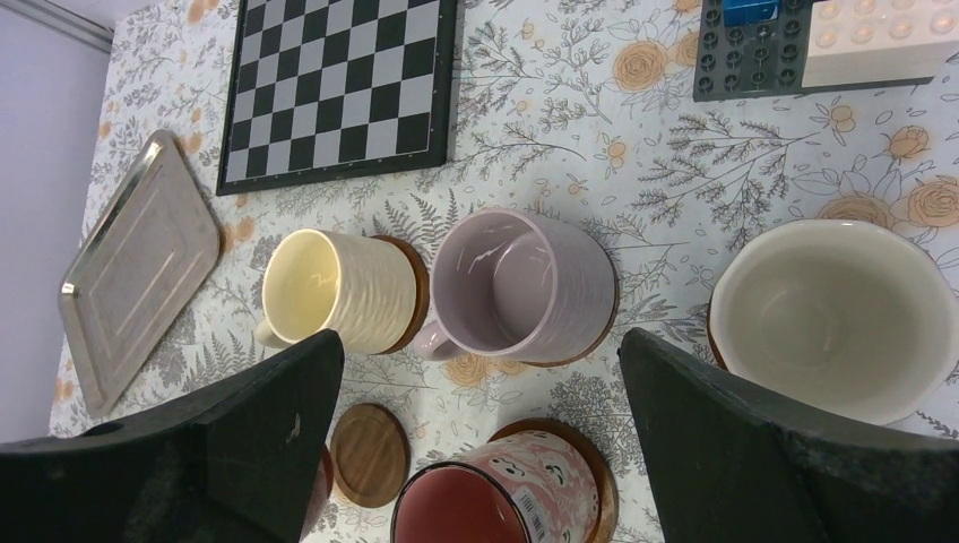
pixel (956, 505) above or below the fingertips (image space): below
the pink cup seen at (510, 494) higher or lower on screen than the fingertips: lower
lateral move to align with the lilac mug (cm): 3 right
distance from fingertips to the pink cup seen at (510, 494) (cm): 13
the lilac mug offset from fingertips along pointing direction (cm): 17
